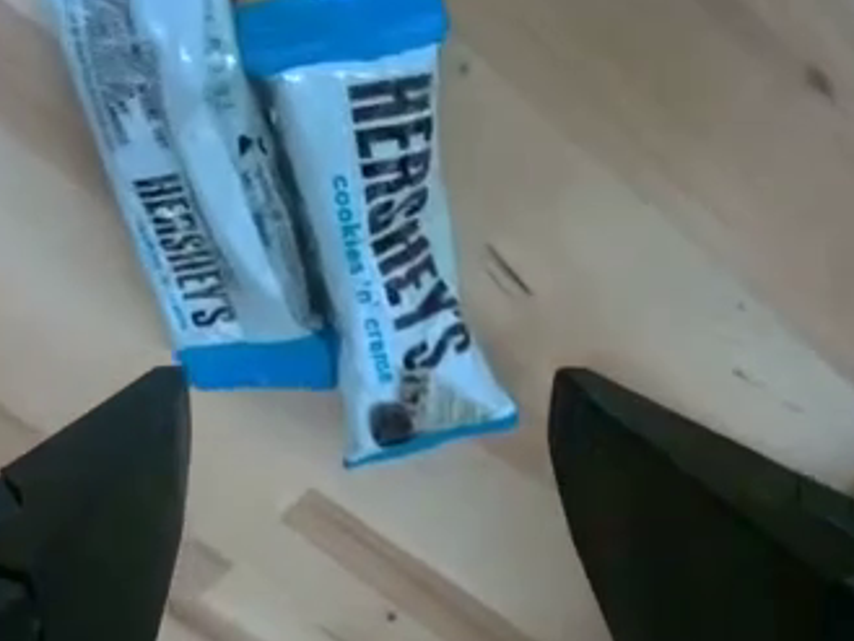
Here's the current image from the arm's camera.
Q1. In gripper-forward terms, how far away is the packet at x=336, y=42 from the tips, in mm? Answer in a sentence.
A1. It's 40 millimetres.

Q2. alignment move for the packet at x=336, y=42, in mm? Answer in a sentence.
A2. You'd go 7 millimetres left and 43 millimetres up.

